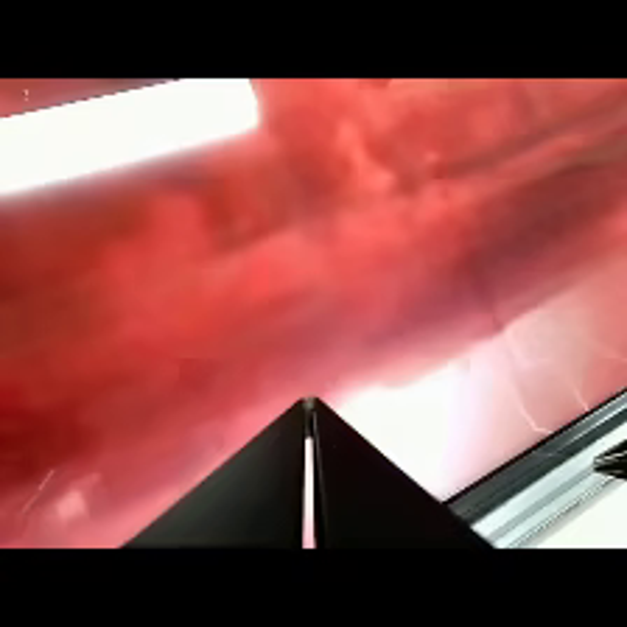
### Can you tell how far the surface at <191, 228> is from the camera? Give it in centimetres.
Looks like 44 cm.

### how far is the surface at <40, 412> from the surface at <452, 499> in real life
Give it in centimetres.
Somewhere around 31 cm.

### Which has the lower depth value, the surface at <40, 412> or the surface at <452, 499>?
It's the surface at <40, 412>.

